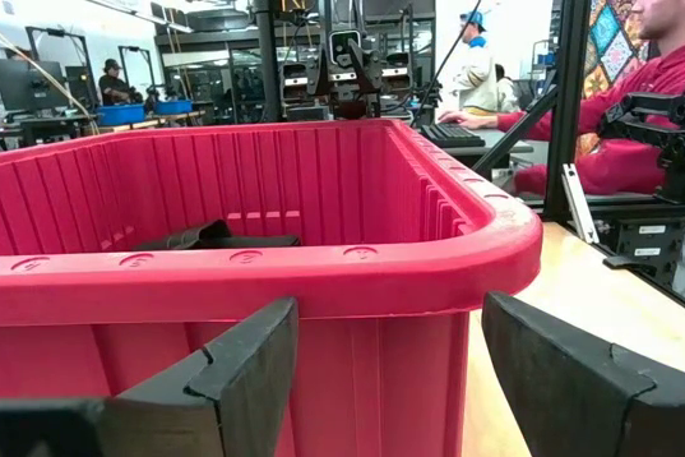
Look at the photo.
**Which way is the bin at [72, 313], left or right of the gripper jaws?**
Left

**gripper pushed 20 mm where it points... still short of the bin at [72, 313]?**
No

